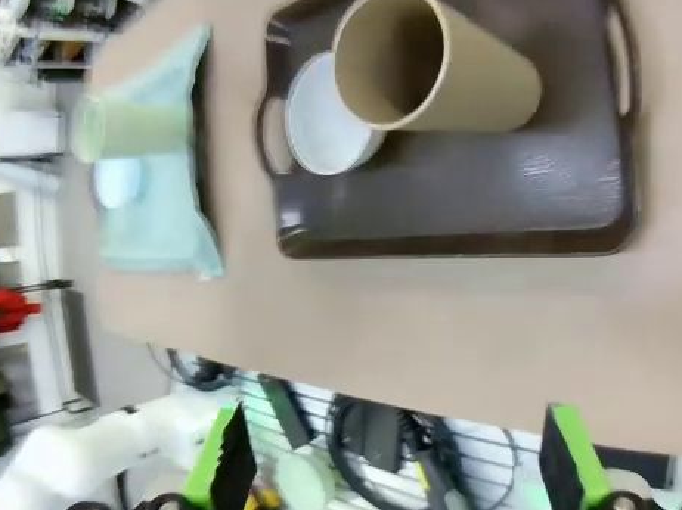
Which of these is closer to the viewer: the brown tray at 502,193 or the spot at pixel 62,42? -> brown tray at 502,193
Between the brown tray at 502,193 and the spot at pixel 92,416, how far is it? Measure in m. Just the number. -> 4.33
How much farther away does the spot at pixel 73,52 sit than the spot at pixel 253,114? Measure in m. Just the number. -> 2.43
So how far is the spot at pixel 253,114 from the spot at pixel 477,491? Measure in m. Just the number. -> 0.57
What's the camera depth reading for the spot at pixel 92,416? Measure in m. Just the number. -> 3.92
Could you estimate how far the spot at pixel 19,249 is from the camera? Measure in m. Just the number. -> 3.71
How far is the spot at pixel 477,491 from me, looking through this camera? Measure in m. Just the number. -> 0.65
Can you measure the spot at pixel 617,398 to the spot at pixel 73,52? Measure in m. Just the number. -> 3.67
